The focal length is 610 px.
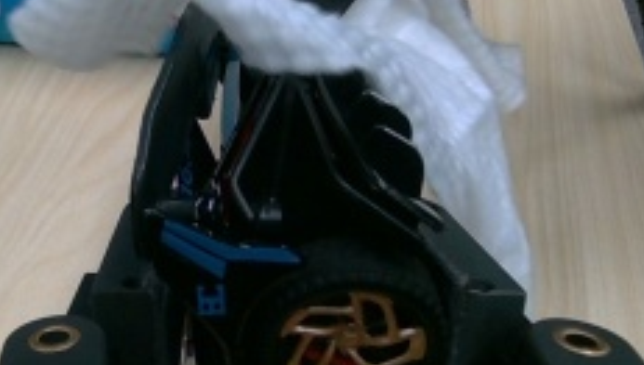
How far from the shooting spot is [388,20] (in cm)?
12.2

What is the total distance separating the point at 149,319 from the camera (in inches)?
2.67

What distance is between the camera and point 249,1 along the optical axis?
0.286 feet

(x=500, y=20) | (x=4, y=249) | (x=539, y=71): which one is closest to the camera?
(x=4, y=249)

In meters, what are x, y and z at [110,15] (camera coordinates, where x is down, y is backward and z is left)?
(-0.026, -0.091, 0.033)

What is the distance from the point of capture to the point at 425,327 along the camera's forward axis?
0.07 meters

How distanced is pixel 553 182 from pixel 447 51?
16.5cm

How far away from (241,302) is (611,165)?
0.25 meters

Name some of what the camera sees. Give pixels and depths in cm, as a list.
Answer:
- black gadget [305,268]: 7.3 cm

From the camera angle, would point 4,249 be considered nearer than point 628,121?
Yes

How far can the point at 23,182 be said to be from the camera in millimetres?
246

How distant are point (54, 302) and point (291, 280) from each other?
6.66 inches

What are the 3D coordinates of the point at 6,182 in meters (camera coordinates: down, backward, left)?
(0.000, -0.246, 0.137)

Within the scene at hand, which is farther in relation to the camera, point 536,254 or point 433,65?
point 536,254

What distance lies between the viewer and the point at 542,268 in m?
0.24

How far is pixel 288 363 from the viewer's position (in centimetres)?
7.4

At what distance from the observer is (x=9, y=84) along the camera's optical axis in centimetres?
28.9

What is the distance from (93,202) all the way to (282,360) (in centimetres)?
19.3
